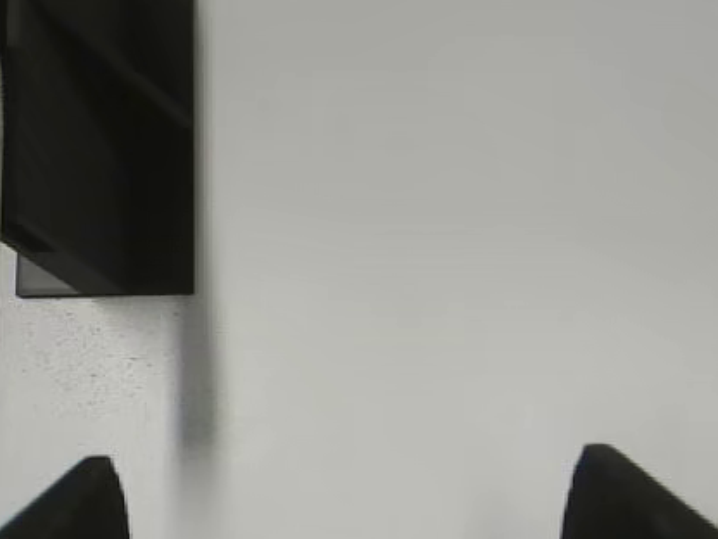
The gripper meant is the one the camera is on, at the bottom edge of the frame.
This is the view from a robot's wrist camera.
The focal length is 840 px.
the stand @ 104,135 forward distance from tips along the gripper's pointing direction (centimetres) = 25.9
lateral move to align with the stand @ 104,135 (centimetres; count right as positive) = -9.6
